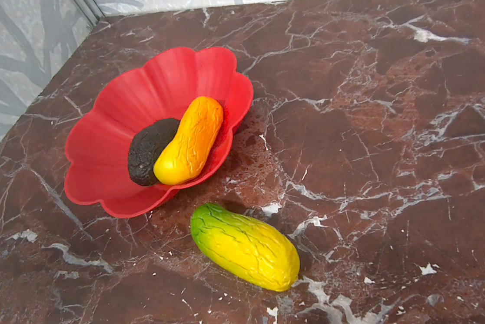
**Question:** To set a sponge in the same half of the image as the dark avocado, should the robot put it in the left or right half?
**Answer:** left

**Question:** To put the red scalloped fruit bowl seen at x=152, y=92 at the image centre by sliding the object itself, should it move right or left?
**Answer:** right

**Question:** If this picture were projected onto a translucent screen, which side would the dark avocado be on for someone watching from behind it: left or right?
**Answer:** right

